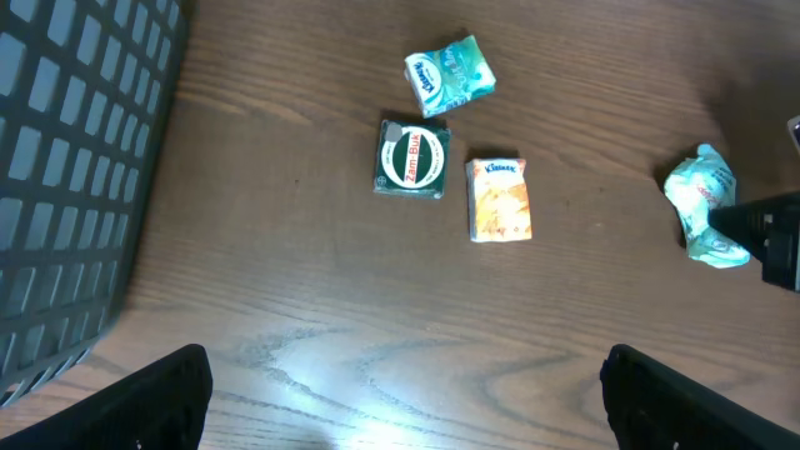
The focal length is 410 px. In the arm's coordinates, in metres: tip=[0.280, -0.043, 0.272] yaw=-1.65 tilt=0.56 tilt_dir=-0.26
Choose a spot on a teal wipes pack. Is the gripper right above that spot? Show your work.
Teal wipes pack: pixel (448, 74)
Where the gripper would land: (367, 291)
Offset right in the picture ≈ 0.066 m
Offset up in the picture ≈ 0.192 m
Picture right, in the arm's axes = (cos(yaw), sin(yaw)) = (cos(-1.65), sin(-1.65)) = (-0.079, -0.997)
Picture up, in the arm's axes = (-sin(yaw), cos(yaw)) = (0.997, -0.079)
Move = offset right × picture right + offset up × picture up = 0.066 × (-0.079, -0.997) + 0.192 × (0.997, -0.079) = (0.186, -0.081) m
New position = tip + move = (0.280, -0.043) + (0.186, -0.081) = (0.466, -0.124) m
Distance to move = √(0.186² + (-0.081)²) = 0.203 m
Lined up (within 0.02 m)? 0.203 ≥ 0.02, so no
